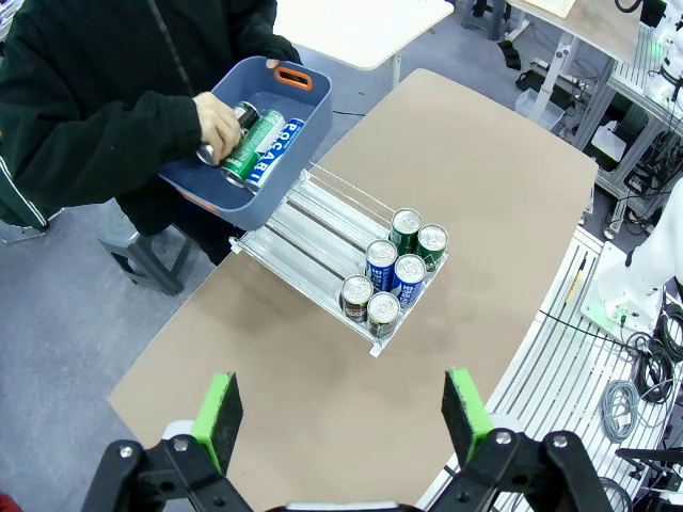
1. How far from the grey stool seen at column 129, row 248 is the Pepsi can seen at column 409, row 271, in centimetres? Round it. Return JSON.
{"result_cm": 123}
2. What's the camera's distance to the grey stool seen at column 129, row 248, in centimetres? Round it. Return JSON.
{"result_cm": 138}
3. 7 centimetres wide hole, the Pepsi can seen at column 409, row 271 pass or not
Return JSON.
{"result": true}
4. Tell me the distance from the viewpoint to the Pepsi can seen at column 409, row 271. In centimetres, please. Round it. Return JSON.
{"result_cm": 61}
